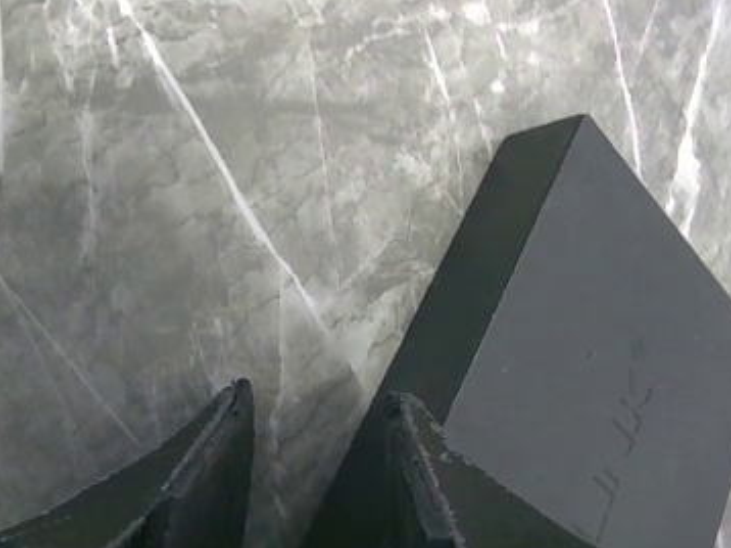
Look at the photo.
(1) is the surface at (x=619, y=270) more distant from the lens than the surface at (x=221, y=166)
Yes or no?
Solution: Yes
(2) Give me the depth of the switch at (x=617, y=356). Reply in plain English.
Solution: The camera is separated from the switch at (x=617, y=356) by 184 millimeters.
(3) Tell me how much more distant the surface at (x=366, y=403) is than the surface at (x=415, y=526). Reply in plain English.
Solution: Measured from the camera, the surface at (x=366, y=403) sits behind the surface at (x=415, y=526) by 79 millimeters.
